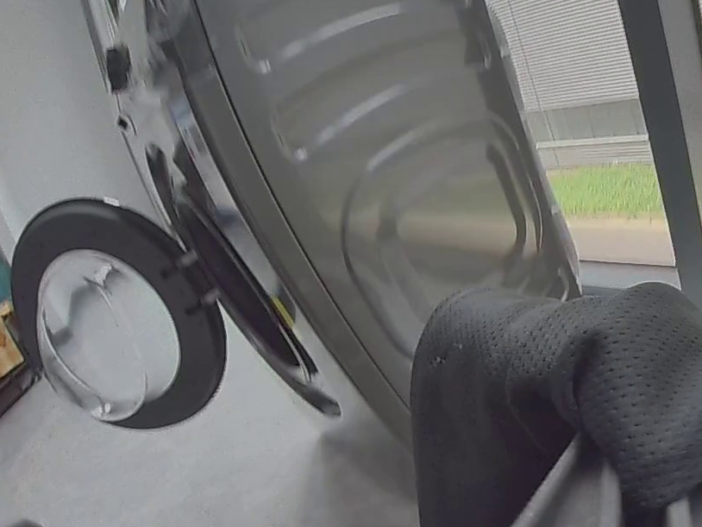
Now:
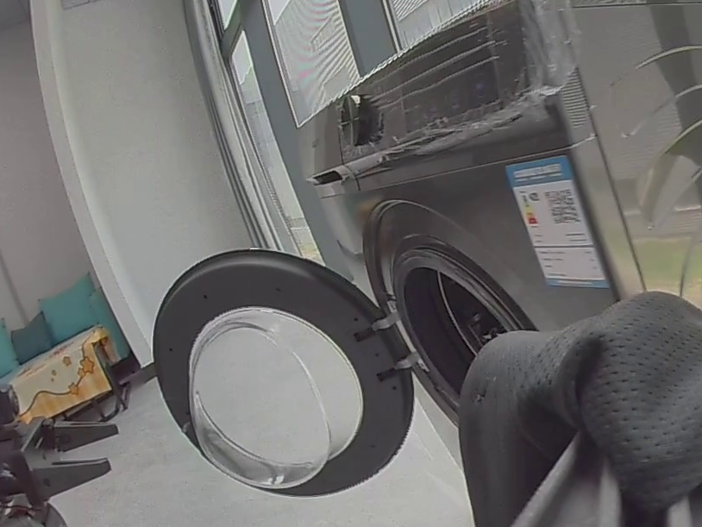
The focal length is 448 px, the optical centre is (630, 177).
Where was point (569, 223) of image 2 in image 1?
[205, 155]
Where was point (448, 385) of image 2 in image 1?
[243, 316]
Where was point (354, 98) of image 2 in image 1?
[112, 50]
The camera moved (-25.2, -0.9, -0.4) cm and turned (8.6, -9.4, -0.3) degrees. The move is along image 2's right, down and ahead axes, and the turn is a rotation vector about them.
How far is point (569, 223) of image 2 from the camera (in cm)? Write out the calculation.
Same point in image 1: (205, 155)
Lens distortion: too large to triangulate
Depth ≈ 33.8 cm
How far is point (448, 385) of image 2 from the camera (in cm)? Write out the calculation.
Same point in image 1: (243, 316)
Lens distortion: too large to triangulate
Depth ≈ 63.6 cm
